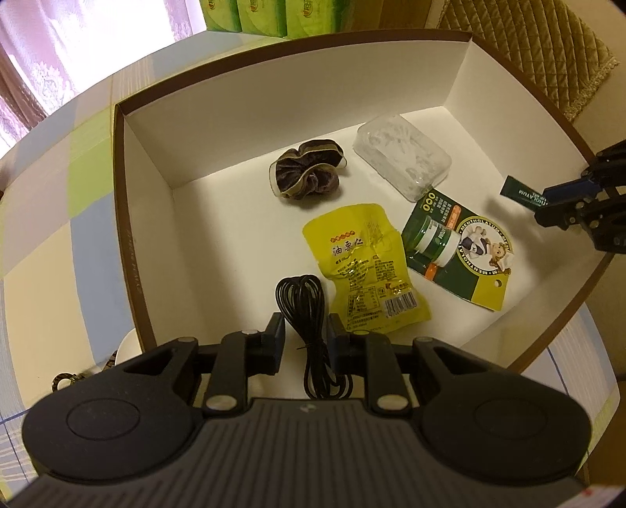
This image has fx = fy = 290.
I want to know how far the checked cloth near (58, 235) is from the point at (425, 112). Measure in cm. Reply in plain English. Roughly 44.6 cm.
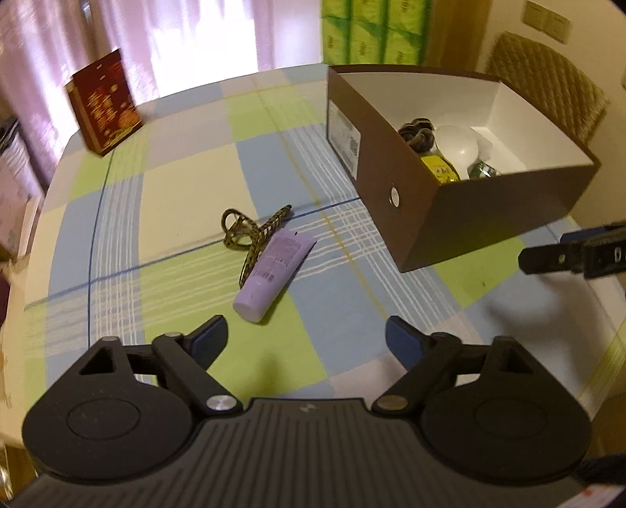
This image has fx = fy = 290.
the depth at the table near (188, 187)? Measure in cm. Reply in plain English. Close to 34.9 cm.
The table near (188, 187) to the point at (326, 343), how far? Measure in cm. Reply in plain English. It comes to 25.8 cm.
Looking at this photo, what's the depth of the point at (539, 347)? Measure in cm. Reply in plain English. Depth: 21.8 cm.
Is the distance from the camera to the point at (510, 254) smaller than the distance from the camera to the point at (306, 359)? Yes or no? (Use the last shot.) no
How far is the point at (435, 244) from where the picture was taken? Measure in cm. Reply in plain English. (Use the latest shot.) I'd estimate 24.8 cm.
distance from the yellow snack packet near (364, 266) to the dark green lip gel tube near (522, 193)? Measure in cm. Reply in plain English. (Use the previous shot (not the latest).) Looks like 14.5 cm.
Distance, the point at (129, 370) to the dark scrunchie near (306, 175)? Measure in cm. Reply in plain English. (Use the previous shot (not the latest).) I'd say 17.6 cm.
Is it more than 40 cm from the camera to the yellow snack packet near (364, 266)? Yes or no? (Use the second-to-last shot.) no
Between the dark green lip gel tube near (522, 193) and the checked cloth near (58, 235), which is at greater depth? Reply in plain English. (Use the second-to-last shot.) I'd go with the checked cloth.
